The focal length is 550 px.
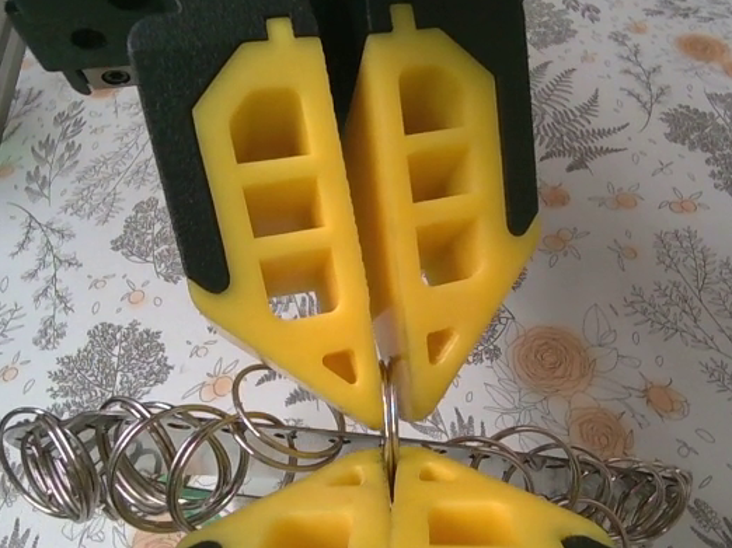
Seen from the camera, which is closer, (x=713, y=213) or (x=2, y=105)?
(x=713, y=213)

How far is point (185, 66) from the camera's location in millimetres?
77

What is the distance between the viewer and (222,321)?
81mm

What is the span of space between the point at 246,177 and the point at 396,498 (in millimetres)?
49

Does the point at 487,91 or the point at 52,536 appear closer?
the point at 487,91

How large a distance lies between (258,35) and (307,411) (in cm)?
21.3

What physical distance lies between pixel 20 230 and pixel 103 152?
0.08m

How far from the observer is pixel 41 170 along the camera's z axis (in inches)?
15.15

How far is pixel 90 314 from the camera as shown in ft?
1.01

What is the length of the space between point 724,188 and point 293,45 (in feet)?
1.15

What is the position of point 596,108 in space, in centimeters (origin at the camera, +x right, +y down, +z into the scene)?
(16.8, -12.1, 39.1)

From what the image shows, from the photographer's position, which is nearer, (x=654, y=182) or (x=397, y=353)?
(x=397, y=353)

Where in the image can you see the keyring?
(387, 418)

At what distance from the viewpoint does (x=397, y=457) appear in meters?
0.09

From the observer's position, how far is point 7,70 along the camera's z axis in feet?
1.53

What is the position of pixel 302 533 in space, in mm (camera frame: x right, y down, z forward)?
(-8, 34, 72)

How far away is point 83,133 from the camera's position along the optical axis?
0.41 metres

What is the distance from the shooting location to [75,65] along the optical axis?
0.10 meters
